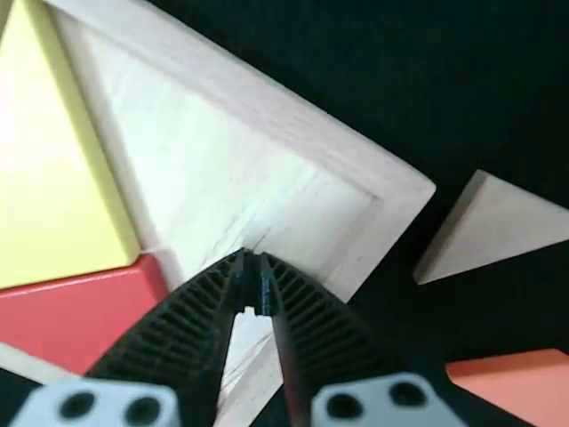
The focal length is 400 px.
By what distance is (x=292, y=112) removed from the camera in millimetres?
104

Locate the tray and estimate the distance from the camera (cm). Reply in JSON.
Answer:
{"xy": [267, 107], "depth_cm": 10.4}

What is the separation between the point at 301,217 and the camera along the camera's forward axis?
0.119 metres

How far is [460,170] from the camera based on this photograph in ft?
0.364

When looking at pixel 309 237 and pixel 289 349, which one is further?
pixel 309 237

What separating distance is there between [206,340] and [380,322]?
65 millimetres

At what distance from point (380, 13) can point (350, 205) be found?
50 mm

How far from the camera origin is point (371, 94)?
104 millimetres

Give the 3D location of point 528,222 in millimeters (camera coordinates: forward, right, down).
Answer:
(109, 67, 4)

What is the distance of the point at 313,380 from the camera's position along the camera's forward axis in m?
0.082

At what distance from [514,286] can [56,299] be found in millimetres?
143

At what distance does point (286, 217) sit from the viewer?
12.0 cm

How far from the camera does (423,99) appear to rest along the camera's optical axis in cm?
10.4

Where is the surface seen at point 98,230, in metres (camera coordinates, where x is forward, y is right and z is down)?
(0.118, -0.053, 0.007)

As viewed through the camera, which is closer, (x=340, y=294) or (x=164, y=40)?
(x=164, y=40)

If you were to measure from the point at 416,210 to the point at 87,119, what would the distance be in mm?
94

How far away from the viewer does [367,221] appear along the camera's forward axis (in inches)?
4.63
